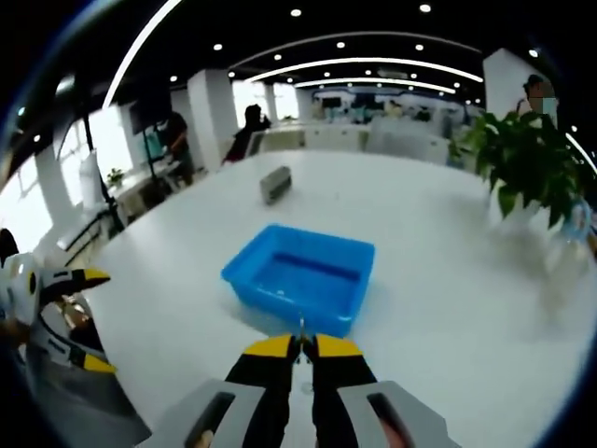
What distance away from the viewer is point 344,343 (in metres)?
0.091

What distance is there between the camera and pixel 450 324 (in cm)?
18.4

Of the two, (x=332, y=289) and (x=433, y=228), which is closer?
(x=332, y=289)

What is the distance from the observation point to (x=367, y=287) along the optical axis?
260mm

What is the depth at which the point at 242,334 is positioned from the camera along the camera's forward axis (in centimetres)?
21.8

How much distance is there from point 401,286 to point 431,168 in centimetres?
70.6

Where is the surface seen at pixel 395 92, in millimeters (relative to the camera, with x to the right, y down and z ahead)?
(2410, -3713, 3648)

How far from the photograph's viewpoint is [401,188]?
0.521m

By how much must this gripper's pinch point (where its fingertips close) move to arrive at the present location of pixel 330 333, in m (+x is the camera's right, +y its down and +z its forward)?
(0.029, 0.047, 0.078)

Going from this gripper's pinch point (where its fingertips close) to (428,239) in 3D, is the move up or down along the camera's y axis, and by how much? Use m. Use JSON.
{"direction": "up", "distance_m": 0.058}

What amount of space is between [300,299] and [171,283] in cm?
24.2

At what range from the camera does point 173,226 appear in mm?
483

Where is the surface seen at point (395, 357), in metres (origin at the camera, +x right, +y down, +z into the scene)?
(0.105, 0.133, 0.171)

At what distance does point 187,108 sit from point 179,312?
499.9 cm

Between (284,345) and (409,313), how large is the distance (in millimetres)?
201

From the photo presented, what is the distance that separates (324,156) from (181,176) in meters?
2.116

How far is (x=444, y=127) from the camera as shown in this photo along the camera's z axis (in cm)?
247.3

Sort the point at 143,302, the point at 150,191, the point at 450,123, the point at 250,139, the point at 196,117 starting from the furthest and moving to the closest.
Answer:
the point at 196,117, the point at 450,123, the point at 150,191, the point at 250,139, the point at 143,302

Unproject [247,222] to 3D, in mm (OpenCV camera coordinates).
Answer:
(-122, -34, 440)

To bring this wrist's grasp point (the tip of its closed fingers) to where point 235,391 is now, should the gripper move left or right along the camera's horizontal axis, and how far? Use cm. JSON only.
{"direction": "left", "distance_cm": 2.6}

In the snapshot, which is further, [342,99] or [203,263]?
[342,99]

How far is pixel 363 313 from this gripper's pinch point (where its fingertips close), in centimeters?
13.1

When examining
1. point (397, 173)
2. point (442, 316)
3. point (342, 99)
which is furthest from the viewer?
point (342, 99)

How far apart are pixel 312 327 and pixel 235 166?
0.927 meters

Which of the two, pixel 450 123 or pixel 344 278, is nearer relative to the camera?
pixel 344 278

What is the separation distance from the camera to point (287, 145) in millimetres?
3584

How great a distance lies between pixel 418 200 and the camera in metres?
0.456
